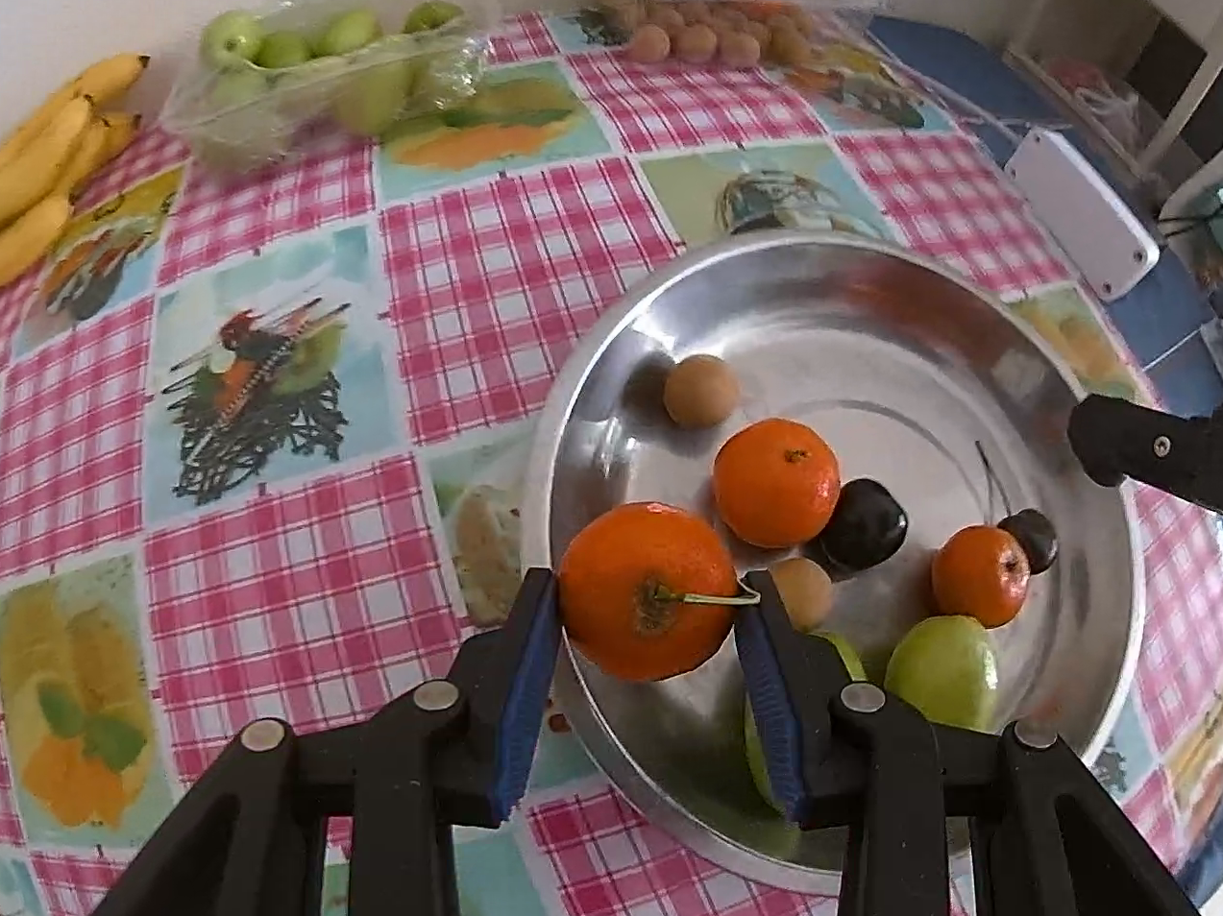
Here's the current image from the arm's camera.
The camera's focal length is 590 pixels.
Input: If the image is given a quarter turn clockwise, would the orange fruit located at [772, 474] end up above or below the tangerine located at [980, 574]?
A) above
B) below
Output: A
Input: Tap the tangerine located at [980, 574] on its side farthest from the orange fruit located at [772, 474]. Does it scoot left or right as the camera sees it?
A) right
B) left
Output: B
